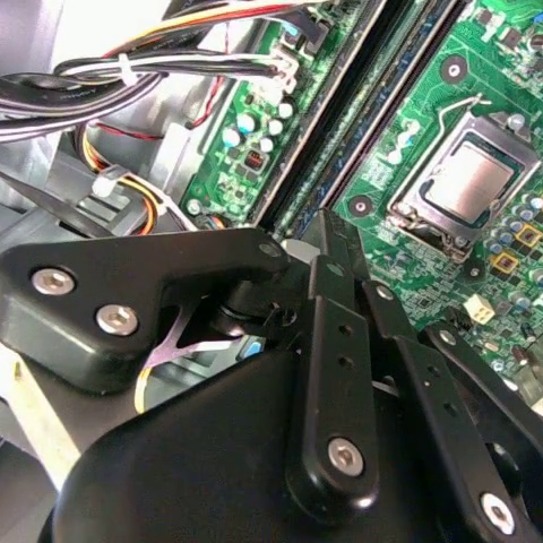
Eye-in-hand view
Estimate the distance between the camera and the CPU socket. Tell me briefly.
It's roughly 218 millimeters from the lens.
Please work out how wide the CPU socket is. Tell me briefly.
I'd put it at 66 millimeters.
